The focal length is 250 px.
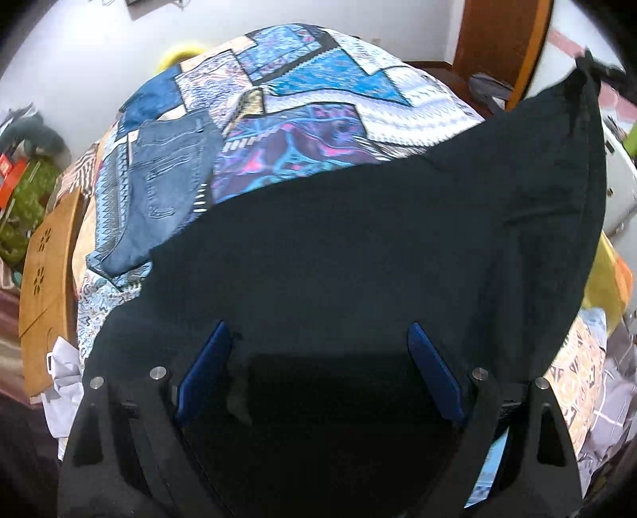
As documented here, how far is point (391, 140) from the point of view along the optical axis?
11.75 inches

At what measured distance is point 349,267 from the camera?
0.452 ft

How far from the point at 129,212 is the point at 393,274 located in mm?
401

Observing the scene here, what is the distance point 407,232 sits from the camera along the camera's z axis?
147 millimetres

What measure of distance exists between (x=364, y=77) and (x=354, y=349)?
0.501m

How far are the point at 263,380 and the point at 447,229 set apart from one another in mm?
144

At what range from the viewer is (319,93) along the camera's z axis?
294mm

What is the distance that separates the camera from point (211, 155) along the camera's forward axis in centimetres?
32.8

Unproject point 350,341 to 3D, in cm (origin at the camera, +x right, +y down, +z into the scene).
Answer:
(1.5, 4.2, 11.6)

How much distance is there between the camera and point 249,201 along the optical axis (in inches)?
6.75

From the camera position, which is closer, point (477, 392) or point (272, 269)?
point (477, 392)

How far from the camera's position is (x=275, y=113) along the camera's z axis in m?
0.272

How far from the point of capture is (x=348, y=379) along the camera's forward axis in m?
0.105

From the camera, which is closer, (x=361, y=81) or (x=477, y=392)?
(x=477, y=392)

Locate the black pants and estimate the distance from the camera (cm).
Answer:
[358,247], 14.4 cm

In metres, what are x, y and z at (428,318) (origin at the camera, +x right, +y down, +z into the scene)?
(0.059, 0.033, 0.121)

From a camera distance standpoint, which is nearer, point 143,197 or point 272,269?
point 272,269

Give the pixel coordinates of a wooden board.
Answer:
[48, 287]

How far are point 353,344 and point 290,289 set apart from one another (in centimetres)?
4.6

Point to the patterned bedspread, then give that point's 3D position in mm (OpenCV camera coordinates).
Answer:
(319,120), at (-1, -169, 270)
